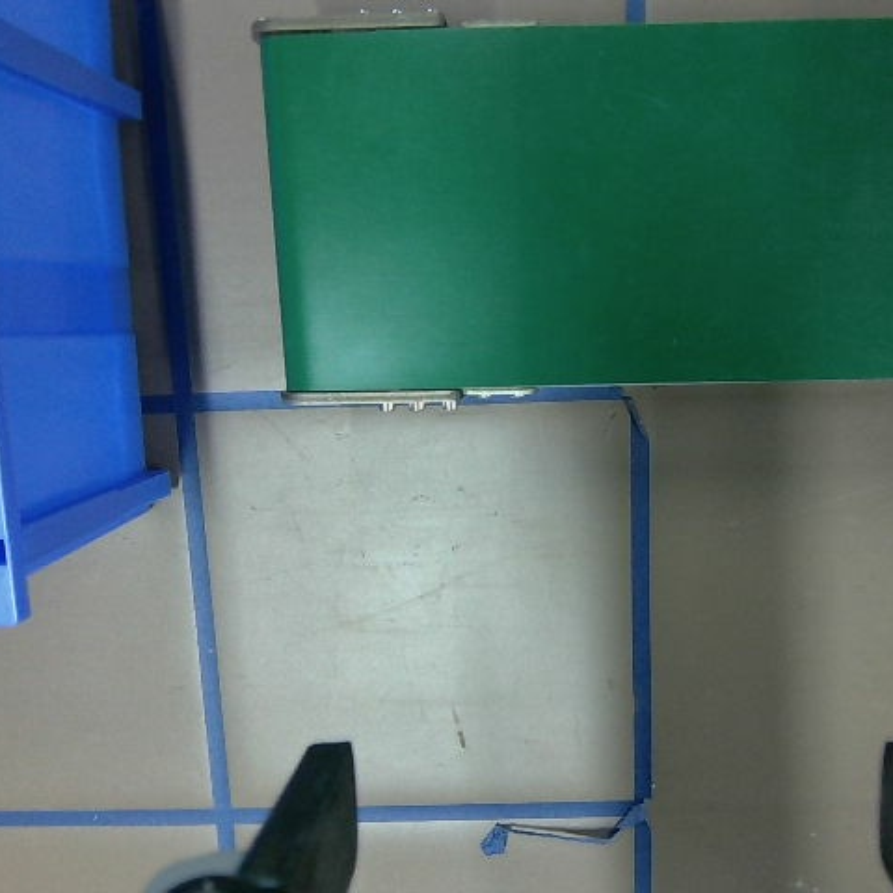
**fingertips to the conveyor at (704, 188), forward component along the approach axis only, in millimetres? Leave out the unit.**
228

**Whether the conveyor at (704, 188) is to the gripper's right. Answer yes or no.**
yes

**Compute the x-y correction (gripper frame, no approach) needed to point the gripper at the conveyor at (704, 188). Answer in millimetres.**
right 48, up 145

